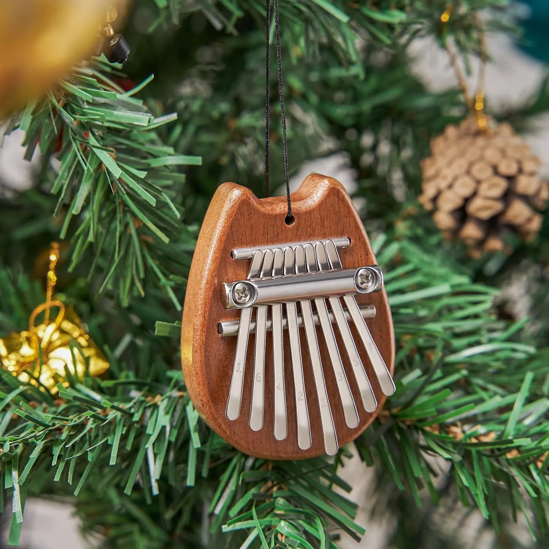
Query: how wide would u say the pine cone ornament seen at (x=483, y=185) is
Result: ~5.1 cm
Query: What gripper opening do I need for the gold ornament hanger string seen at (x=460, y=77)?
Result: ~1.1 cm
Query: With the gripper opened to 10 cm, will the wooden kalimba body seen at (x=287, y=321) fit between the fingers? True or false?
Result: true
Query: If I drew a straight line from the gold ornament hanger string seen at (x=460, y=77) to the wooden kalimba body seen at (x=287, y=321), how long would it be?
Result: ~13.6 cm
